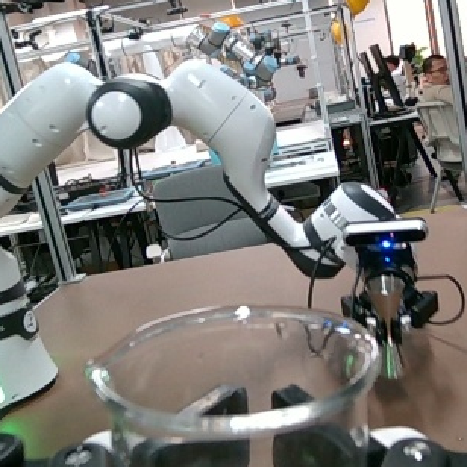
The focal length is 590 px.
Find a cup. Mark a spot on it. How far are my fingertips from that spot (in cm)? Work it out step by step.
Where the fingertips would meet: pixel (263, 394), depth ≈ 16.4 cm
Cup: pixel (235, 405), depth ≈ 14.0 cm
Ahead = object depth - fingertip depth = 14.0 - 16.4 = -2.4 cm
Right of the fingertips ≈ -0.5 cm
Down from the fingertips ≈ -0.6 cm
Distance = √(ahead² + right² + down²) = √((-2.4)² + (-0.5)² + (-0.6)²) = 2.5 cm
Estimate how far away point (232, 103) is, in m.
0.909
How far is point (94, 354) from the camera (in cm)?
110.6
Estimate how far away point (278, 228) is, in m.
0.948
